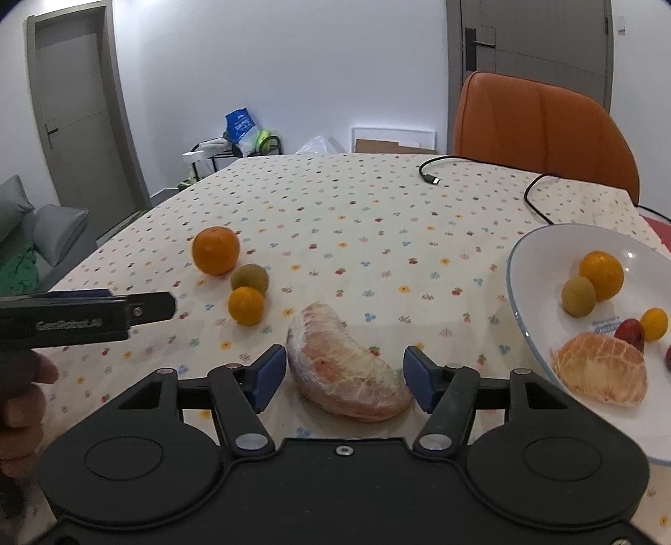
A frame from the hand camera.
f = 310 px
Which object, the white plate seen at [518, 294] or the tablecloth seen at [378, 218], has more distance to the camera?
the tablecloth
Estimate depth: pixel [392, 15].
115.4cm
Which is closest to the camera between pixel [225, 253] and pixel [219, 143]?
pixel [225, 253]
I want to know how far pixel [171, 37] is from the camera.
150.7cm
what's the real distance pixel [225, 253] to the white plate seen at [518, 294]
20.9cm
